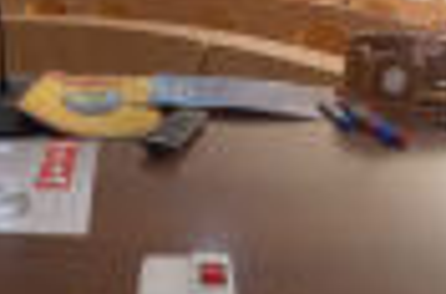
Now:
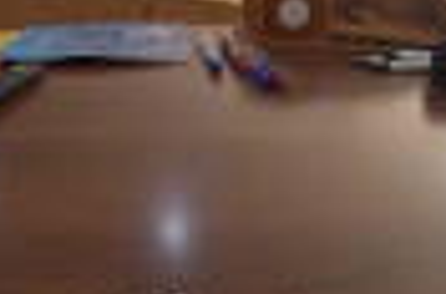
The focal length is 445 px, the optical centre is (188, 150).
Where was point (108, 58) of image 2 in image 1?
[253, 110]
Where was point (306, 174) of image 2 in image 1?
out of view
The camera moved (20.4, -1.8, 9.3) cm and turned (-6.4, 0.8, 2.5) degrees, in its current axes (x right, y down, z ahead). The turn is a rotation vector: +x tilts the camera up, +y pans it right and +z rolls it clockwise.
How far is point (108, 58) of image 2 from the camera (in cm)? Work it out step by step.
In image 1: (253, 110)
Lens distortion: small
Corrected for the turn = (253, 110) rotated by (6.4, -0.8, -2.5) degrees = (245, 57)
Parallax in x = 245 - 108 = 137 px
Pixels from centre = 245 - 188 = 57 px
Depth = (focal length × move right - pixels from centre × move ahead) / parallax = (445 × 20.4 - 57 × 9.3) / 137 = (9078 - 530.1) / 137 = 8547.9 / 137 = 62.4 cm
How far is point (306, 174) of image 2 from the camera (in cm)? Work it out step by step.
In image 1: out of view, so can't triangulate
Estimated depth ≈ 38.1 cm
